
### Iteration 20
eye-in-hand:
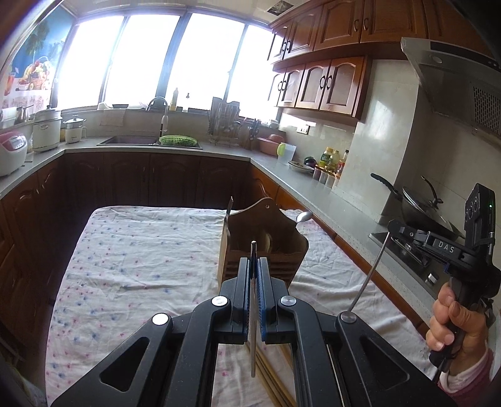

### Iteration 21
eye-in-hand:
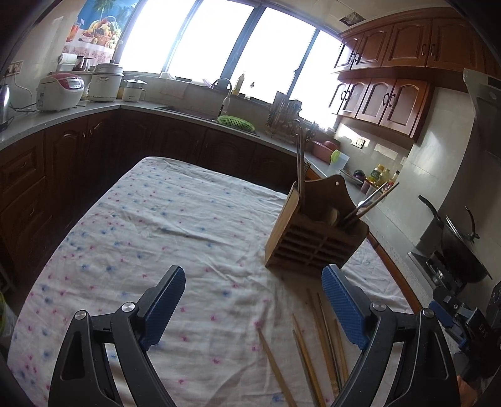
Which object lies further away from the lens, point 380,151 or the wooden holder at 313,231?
Point 380,151 is further away.
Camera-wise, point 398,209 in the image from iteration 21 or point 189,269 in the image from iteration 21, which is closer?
Pretty sure it's point 189,269 in the image from iteration 21.
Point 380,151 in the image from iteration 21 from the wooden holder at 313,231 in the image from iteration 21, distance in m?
It comes to 1.45m.
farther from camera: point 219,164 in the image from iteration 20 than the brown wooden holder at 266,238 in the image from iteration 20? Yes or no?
Yes.
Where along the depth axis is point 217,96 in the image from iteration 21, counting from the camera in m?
About 1.48m from the camera.
